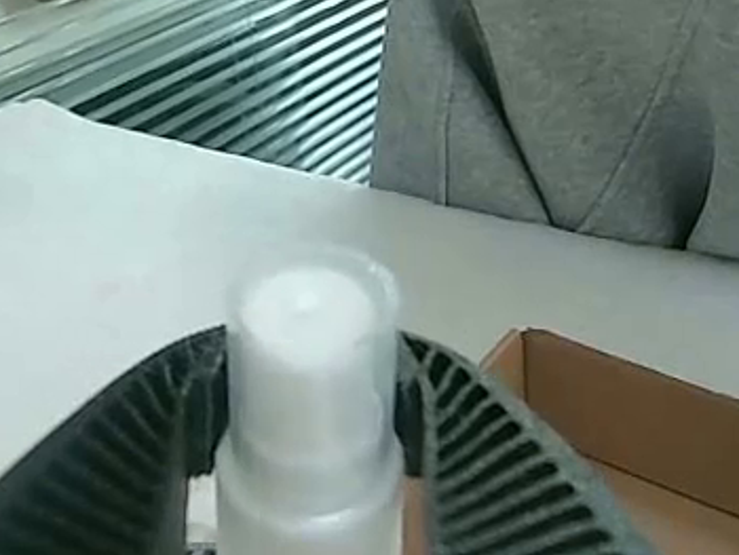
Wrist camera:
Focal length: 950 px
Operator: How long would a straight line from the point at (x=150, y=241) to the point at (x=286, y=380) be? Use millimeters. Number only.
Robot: 519
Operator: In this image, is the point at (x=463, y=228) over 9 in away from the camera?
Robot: yes
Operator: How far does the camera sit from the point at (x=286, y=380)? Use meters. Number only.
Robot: 0.118
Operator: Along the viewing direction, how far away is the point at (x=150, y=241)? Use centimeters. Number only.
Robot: 61.9
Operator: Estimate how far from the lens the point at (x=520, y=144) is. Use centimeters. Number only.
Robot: 54.8
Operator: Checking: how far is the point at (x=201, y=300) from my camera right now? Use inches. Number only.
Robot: 21.9
